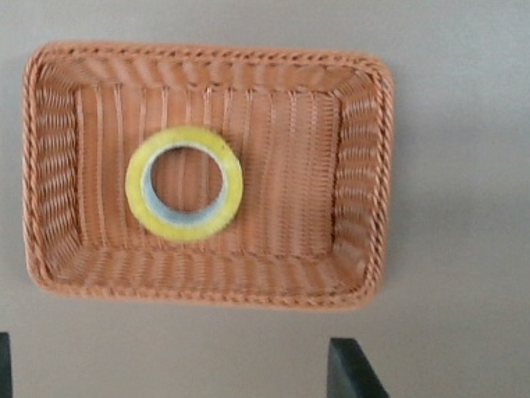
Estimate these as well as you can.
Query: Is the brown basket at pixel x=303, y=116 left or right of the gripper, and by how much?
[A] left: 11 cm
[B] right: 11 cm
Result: B
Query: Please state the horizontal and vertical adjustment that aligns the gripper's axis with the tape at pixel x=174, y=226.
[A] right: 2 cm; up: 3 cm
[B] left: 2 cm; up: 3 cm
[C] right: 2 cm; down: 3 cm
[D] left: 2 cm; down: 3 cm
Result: D
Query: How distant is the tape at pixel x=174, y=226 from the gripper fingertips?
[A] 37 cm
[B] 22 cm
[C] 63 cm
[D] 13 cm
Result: A
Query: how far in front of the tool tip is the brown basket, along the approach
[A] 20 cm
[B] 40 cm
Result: B
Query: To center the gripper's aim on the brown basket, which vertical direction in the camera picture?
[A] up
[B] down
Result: A
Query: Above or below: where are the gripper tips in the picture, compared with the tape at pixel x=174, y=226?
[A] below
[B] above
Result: A
